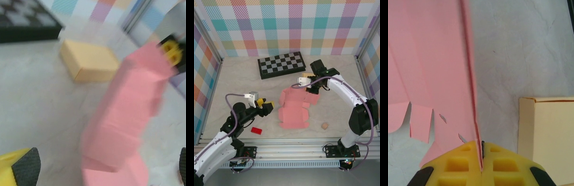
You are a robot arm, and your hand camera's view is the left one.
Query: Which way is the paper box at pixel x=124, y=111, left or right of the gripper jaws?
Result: Right.
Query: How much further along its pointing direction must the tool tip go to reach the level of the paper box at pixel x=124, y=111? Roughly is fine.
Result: 8 cm.
